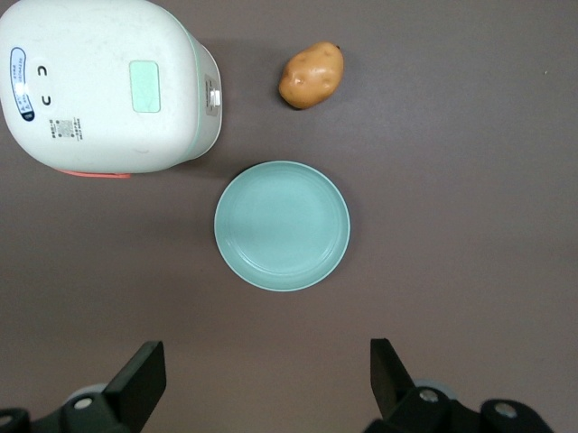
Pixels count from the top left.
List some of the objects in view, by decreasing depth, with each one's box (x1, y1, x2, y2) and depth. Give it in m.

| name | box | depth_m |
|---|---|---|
| turquoise plate | [214, 161, 350, 291] | 0.522 |
| brown potato | [278, 41, 344, 109] | 0.428 |
| white rice cooker | [0, 0, 222, 177] | 0.313 |

